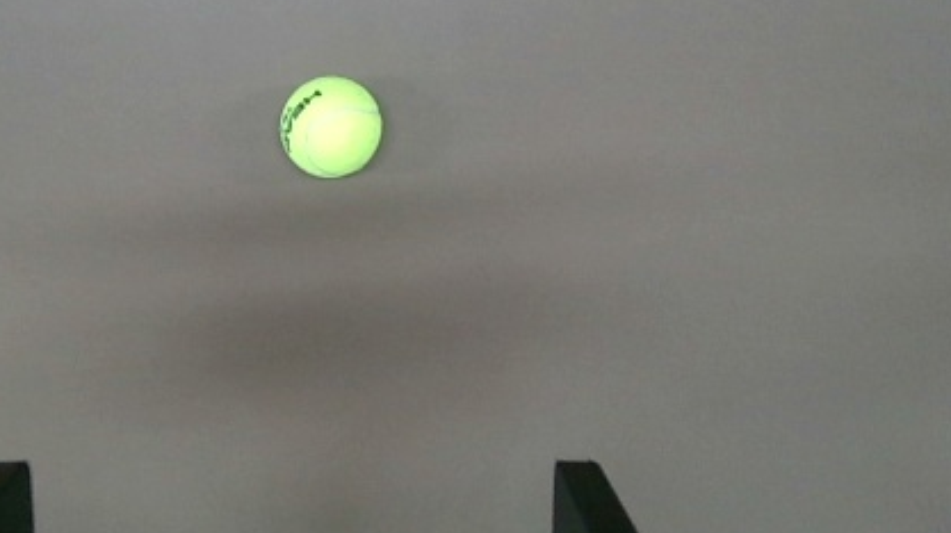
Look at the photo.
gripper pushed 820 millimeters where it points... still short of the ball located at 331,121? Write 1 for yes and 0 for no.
0
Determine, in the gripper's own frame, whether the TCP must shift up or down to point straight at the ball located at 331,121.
up
